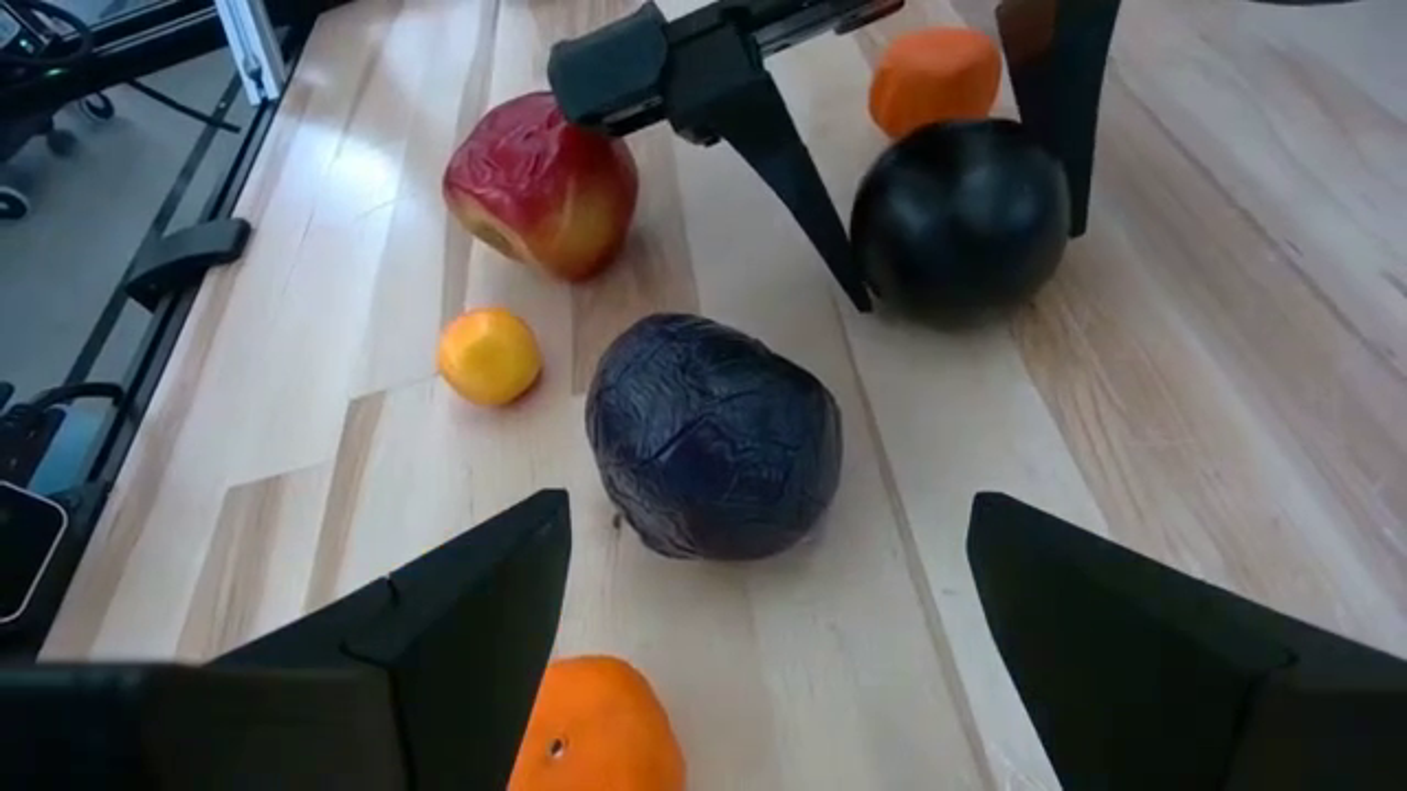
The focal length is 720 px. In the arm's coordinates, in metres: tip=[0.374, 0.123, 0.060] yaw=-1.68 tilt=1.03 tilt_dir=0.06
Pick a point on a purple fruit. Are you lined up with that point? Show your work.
Purple fruit: pixel (715, 436)
Where the gripper would land if lowered vertically: (837, 664)
Offset right in the image ~ -0.016 m
Offset up in the image ~ 0.033 m
Image right, in the arm's axes = (cos(yaw), sin(yaw)) = (cos(-1.68), sin(-1.68)) = (-0.109, -0.994)
Image up, in the arm's axes = (-sin(yaw), cos(yaw)) = (0.994, -0.109)
Move = offset right * image right + offset up * image up = -0.016 * (-0.109, -0.994) + 0.033 * (0.994, -0.109) = (0.035, 0.012) m
New position = tip + move = (0.374, 0.123) + (0.035, 0.012) = (0.409, 0.135) m
Distance to move = sqrt(0.035**2 + 0.012**2) = 0.037 m
Lined up (within 0.02 m)? 0.037 >= 0.02, so no
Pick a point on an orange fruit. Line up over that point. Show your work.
Orange fruit: pixel (583, 737)
Where the gripper would land if lowered vertically: (837, 664)
Offset right in the image ~ -0.048 m
Offset up in the image ~ -0.018 m
Image right, in the arm's axes = (cos(yaw), sin(yaw)) = (cos(-1.68), sin(-1.68)) = (-0.109, -0.994)
Image up, in the arm's axes = (-sin(yaw), cos(yaw)) = (0.994, -0.109)
Move = offset right * image right + offset up * image up = -0.048 * (-0.109, -0.994) + (-0.018) * (0.994, -0.109) = (-0.013, 0.050) m
New position = tip + move = (0.374, 0.123) + (-0.013, 0.050) = (0.361, 0.173) m
Distance to move = sqrt((-0.013)**2 + 0.050**2) = 0.052 m
Lined up before moving (within 0.02 m)? 0.052 >= 0.02, so no
